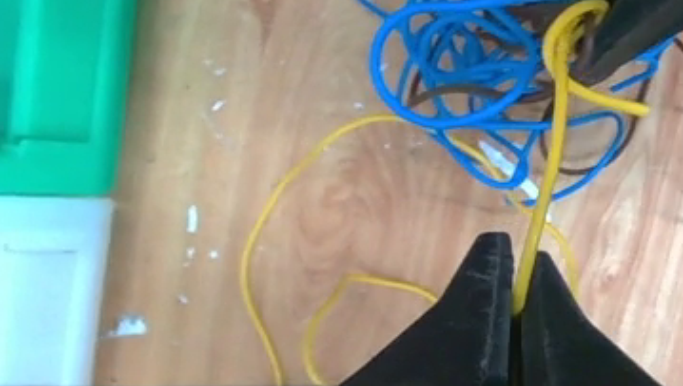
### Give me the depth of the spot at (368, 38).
26.8 cm

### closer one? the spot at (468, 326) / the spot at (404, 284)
the spot at (468, 326)

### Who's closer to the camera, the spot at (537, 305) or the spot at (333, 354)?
the spot at (537, 305)

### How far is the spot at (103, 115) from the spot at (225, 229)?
5.5 cm

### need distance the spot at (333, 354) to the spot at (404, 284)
3.4 cm

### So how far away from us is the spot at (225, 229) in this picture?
28.4 cm

